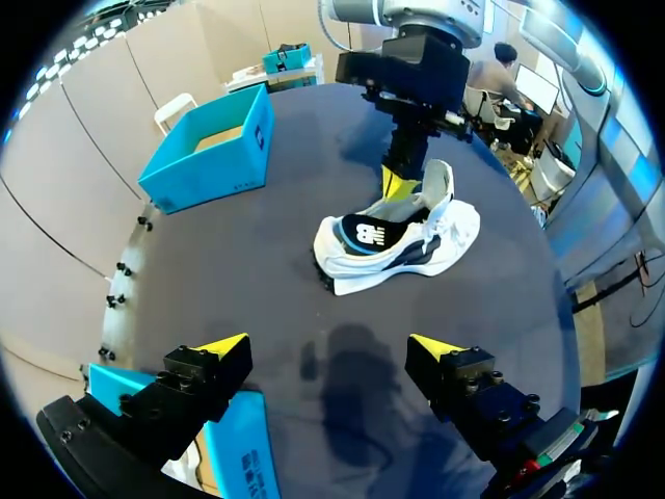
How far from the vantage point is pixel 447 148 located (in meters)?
0.483

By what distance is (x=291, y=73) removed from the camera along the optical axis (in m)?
1.186

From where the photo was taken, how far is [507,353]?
0.248m

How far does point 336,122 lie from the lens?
571mm

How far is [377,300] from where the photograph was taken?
0.322 m

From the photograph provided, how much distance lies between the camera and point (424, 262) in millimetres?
297

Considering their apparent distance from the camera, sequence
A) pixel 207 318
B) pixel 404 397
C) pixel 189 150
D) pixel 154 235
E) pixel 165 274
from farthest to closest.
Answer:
pixel 189 150 > pixel 154 235 > pixel 165 274 > pixel 207 318 > pixel 404 397

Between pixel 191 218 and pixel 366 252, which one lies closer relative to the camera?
pixel 366 252

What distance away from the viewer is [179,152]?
51.3 centimetres

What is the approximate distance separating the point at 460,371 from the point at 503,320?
33.8 cm

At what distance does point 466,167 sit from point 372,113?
340 mm

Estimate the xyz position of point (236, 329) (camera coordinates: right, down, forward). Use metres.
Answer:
(-0.152, 0.120, 0.319)

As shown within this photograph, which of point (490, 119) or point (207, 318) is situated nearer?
point (207, 318)

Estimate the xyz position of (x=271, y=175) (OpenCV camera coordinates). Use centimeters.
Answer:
(-13.7, -18.6, 47.8)

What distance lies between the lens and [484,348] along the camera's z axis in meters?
0.262

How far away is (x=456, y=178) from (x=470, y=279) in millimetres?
250

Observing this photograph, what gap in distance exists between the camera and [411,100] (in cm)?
14.0

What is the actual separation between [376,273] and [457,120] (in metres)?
0.227

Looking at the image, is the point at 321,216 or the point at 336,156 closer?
the point at 321,216

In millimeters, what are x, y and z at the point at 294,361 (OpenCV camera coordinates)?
(-52, 154, 290)

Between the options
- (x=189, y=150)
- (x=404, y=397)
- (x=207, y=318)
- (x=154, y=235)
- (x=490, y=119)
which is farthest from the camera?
(x=490, y=119)

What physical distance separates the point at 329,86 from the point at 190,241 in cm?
82.5

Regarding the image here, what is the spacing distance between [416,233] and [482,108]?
2062 mm
